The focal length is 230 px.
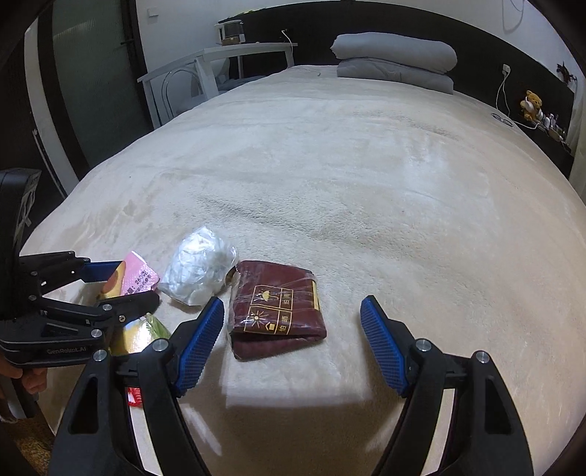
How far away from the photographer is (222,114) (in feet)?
1.546

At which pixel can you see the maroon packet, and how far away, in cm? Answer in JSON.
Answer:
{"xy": [277, 312], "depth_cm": 11.2}

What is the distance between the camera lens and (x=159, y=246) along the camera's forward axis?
19.4cm

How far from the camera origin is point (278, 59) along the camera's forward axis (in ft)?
4.485

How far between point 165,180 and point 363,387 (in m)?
0.301

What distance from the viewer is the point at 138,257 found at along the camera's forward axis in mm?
161

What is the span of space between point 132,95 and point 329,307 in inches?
63.61

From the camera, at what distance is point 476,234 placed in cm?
16.4

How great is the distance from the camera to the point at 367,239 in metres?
0.166

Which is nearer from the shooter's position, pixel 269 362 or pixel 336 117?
pixel 269 362

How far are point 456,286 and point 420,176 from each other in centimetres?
13.9

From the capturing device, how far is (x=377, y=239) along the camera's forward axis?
0.541ft

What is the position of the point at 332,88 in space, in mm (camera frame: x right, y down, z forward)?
(132, -503, 635)

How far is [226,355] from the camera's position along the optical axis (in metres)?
0.119

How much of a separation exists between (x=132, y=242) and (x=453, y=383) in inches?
11.14

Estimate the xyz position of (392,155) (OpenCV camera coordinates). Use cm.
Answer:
(12.5, -10.4, 25.2)

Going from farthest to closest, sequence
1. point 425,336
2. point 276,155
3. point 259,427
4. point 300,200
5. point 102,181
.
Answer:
point 102,181
point 276,155
point 300,200
point 425,336
point 259,427
